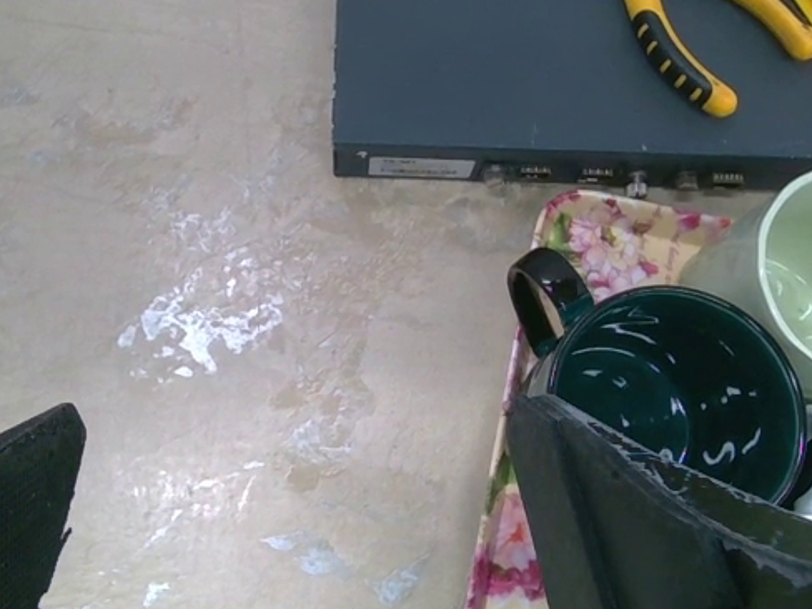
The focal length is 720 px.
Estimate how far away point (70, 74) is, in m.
0.379
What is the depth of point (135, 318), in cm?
34.6
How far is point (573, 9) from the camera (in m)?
0.336
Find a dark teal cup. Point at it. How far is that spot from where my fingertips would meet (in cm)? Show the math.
Where the fingertips would meet: pixel (307, 412), depth ≈ 14.8 cm
Dark teal cup: pixel (659, 358), depth ≈ 30.1 cm
Ahead = object depth - fingertip depth = 30.1 - 14.8 = 15.3 cm
Right of the fingertips ≈ 14.1 cm
Down from the fingertips ≈ 0.3 cm
Distance = √(ahead² + right² + down²) = √(15.3² + 14.1² + 0.3²) = 20.8 cm
